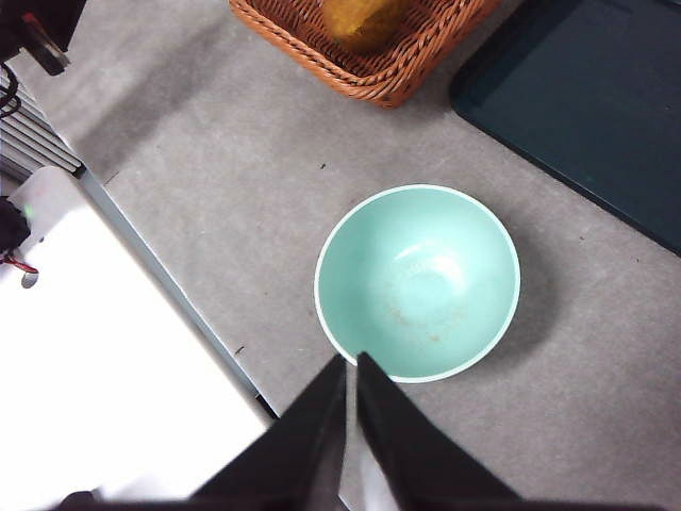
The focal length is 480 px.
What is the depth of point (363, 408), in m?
0.103
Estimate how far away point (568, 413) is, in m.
0.281
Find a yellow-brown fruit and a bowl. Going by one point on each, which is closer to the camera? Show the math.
Yellow-brown fruit: at (362, 18), depth ≈ 36.9 cm
Bowl: at (417, 280), depth ≈ 33.1 cm
Comparison: 33.1 < 36.9
Answer: bowl
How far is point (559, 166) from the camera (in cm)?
32.8
